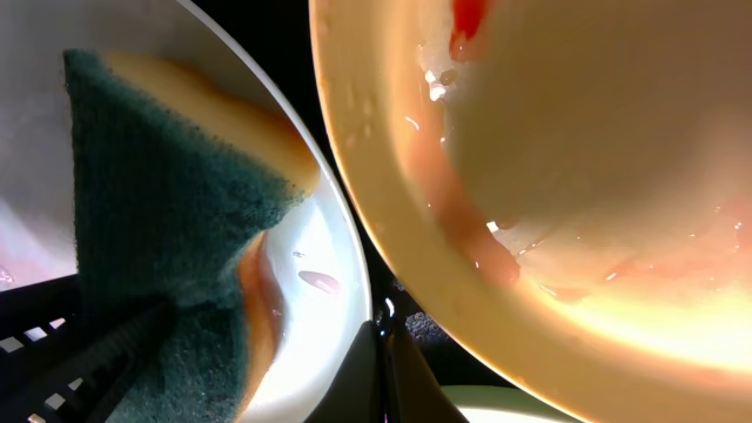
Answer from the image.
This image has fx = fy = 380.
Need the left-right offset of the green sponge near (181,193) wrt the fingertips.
Maybe 2 inches to the left.
